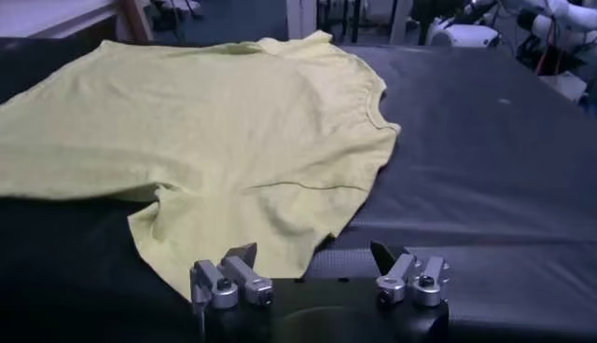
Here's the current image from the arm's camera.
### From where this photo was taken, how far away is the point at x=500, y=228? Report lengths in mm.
271

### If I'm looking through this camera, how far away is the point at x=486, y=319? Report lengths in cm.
21.3

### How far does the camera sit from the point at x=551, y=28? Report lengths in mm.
1352

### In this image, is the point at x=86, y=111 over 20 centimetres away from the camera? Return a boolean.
true

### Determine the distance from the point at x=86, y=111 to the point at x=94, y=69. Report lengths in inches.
6.5

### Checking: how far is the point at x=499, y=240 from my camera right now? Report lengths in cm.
26.2

